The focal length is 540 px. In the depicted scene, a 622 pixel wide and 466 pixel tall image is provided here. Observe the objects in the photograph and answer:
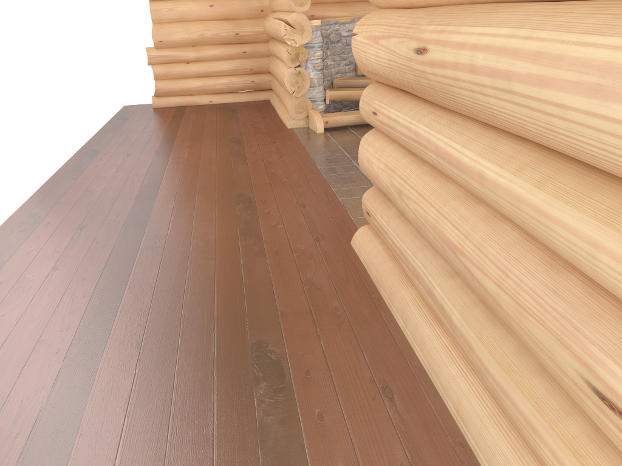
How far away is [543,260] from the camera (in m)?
1.75

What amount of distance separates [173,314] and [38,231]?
2.14m

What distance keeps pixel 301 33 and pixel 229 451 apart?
21.7 ft

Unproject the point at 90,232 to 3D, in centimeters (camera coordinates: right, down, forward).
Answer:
(-187, 0, 455)

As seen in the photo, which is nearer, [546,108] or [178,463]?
[546,108]

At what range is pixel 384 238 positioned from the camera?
3.46 meters

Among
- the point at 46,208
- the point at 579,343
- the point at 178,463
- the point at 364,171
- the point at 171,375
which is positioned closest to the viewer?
the point at 579,343

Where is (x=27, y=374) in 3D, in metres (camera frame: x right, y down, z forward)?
(-1.45, 0.72, 2.75)

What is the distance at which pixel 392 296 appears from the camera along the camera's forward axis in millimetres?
3142

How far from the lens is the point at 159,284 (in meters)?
3.60

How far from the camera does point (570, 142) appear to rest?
4.76 ft

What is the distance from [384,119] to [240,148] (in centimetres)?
421

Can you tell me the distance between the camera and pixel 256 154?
6.78 metres

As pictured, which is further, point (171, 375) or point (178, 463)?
point (171, 375)

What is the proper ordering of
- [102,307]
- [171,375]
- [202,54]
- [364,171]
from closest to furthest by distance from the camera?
[171,375]
[102,307]
[364,171]
[202,54]

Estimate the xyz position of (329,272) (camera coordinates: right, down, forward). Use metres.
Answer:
(0.13, 0.26, 3.64)

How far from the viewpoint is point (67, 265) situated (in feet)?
13.0

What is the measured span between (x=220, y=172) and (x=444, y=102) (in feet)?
13.4

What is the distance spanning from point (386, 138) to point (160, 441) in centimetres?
219

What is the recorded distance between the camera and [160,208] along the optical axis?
5.04 meters

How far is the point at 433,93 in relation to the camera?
2410 mm

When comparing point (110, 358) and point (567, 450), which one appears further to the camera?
point (110, 358)

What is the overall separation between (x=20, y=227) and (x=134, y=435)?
3.19m
